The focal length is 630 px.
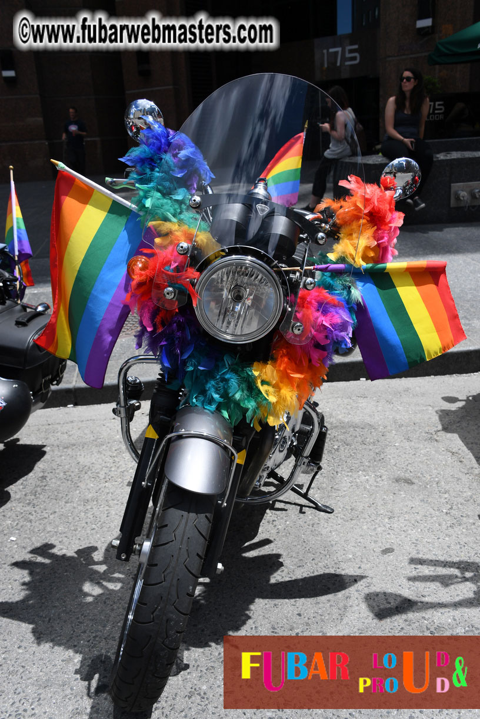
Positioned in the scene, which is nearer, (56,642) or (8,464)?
(56,642)

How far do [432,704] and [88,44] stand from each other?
1816 centimetres

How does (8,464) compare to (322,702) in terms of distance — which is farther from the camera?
(8,464)

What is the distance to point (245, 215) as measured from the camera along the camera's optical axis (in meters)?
2.08

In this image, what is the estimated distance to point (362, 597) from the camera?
98.9 inches

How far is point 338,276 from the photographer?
2342mm

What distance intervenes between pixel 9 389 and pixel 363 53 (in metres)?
15.9

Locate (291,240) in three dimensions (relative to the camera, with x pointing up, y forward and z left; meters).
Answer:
(0.40, 2.11, -0.17)

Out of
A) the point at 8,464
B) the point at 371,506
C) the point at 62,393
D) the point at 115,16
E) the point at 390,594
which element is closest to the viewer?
the point at 390,594

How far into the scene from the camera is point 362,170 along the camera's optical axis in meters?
2.34

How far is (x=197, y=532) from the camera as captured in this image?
1.88 meters

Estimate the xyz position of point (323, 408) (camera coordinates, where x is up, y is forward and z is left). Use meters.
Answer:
(-0.33, 4.23, -0.57)

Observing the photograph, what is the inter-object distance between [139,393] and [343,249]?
1.00 metres

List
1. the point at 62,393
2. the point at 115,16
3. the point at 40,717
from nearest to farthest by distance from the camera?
the point at 40,717, the point at 62,393, the point at 115,16

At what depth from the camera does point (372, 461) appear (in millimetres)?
3527

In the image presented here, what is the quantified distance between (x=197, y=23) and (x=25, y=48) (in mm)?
4789

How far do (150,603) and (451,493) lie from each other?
6.29 ft

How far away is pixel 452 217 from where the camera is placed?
28.8 ft

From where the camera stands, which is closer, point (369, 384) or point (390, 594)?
point (390, 594)

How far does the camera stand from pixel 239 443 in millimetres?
2180

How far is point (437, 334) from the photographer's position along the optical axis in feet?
8.24

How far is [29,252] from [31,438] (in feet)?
3.91

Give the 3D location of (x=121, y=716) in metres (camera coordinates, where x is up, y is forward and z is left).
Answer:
(-1.14, 2.00, 0.38)
